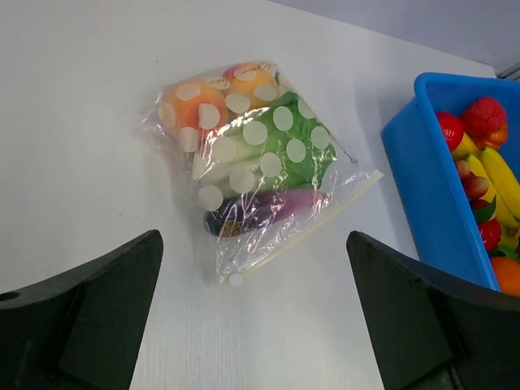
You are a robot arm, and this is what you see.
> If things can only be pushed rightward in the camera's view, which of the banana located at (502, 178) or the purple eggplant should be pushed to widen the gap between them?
the banana
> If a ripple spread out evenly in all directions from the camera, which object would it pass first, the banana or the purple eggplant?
the purple eggplant
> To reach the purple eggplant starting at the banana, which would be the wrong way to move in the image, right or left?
right
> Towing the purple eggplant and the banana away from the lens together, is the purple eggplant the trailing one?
yes
